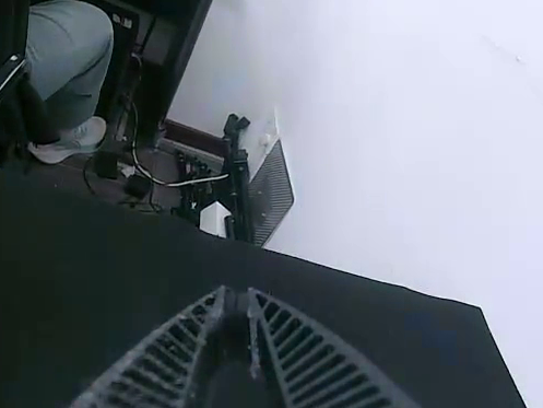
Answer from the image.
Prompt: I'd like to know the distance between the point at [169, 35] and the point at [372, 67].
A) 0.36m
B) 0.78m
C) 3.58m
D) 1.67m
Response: B) 0.78m

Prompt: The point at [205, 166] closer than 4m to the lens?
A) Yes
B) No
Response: A) Yes

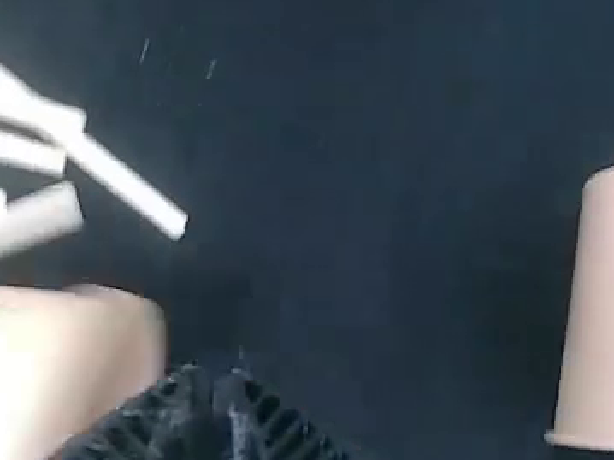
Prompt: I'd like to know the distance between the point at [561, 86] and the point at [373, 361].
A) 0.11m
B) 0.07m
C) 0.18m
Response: A) 0.11m

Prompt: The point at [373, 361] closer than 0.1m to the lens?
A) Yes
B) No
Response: B) No

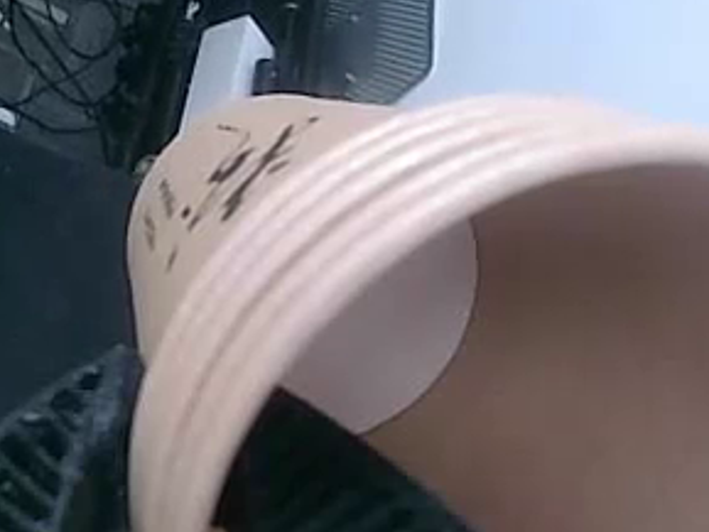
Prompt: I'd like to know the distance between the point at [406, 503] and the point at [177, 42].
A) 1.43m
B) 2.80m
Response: A) 1.43m

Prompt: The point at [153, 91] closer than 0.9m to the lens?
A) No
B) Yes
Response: A) No

